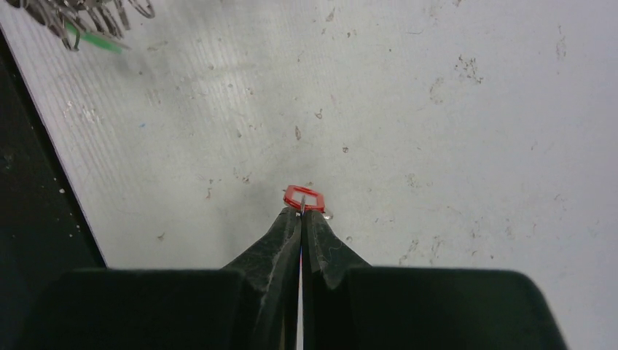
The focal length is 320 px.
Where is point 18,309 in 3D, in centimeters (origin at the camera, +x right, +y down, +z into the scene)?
(-17.9, 8.4, 19.4)

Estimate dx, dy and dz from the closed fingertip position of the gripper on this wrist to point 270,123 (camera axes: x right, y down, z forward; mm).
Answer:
(-24, -57, 93)

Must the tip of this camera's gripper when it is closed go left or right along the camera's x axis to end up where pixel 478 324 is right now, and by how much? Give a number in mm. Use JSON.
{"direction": "right", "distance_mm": 20}

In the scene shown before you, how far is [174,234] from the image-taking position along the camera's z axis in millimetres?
225

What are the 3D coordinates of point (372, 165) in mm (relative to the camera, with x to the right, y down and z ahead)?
(58, -8, 279)

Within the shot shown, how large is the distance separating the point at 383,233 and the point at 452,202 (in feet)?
0.282

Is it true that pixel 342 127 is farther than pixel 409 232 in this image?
No

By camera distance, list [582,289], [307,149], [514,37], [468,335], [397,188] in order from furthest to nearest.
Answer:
1. [582,289]
2. [514,37]
3. [397,188]
4. [307,149]
5. [468,335]

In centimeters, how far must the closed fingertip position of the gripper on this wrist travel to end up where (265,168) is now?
10.2

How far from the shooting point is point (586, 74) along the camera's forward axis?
37.9cm

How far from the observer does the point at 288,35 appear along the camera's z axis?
24.1 cm

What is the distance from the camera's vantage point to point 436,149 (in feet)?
0.998

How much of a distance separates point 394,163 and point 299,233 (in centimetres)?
19.8

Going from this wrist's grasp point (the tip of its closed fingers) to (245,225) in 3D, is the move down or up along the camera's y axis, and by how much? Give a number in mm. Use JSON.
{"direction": "down", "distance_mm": 21}

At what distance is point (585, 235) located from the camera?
1.349 feet

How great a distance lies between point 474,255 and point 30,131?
1.289 feet

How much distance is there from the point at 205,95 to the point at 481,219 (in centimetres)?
30.0

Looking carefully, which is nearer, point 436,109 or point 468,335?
point 468,335

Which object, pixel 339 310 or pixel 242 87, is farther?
pixel 242 87

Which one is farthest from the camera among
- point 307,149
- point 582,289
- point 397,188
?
point 582,289

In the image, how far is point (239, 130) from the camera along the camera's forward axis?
234mm

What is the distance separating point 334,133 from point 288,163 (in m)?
0.047

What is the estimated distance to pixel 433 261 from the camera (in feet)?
1.033

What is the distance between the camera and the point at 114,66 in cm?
20.1

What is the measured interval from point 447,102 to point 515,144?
4.30 inches

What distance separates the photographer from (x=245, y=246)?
0.244m

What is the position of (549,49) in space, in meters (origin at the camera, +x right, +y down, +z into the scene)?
(0.273, -0.140, 0.351)
